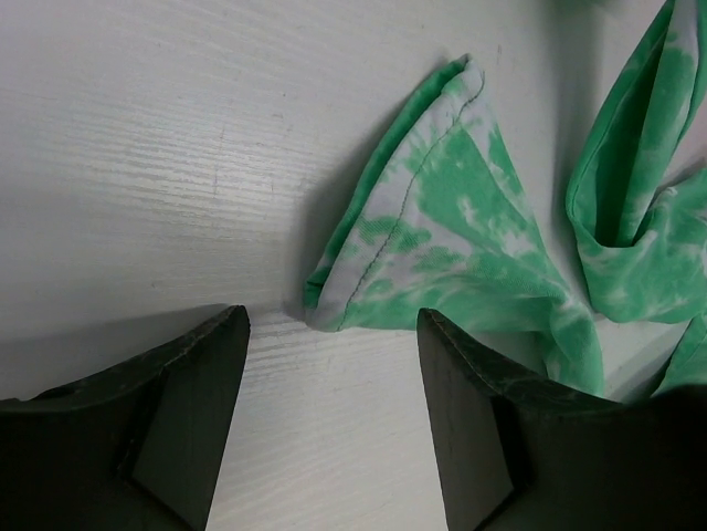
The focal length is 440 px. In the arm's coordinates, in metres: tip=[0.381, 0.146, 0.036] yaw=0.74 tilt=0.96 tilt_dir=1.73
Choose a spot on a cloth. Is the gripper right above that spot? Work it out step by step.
Cloth: pixel (438, 232)
Spot straight below the gripper: (297, 308)
Gap right in the image ≈ 0.058 m
Gap up in the image ≈ 0.027 m
Image right, in the arm's axes = (cos(yaw), sin(yaw)) = (cos(0.74), sin(0.74)) = (0.738, 0.674)
Image up, in the arm's axes = (-sin(yaw), cos(yaw)) = (-0.674, 0.738)
Move = gap right × image right + gap up × image up = 0.058 × (0.738, 0.674) + 0.027 × (-0.674, 0.738) = (0.025, 0.059) m
Target = tip + move = (0.381, 0.146) + (0.025, 0.059) = (0.406, 0.205) m
Length of the move = √(0.025² + 0.059²) = 0.064 m
Lined up (within 0.02 m)? 0.064 ≥ 0.02, so no
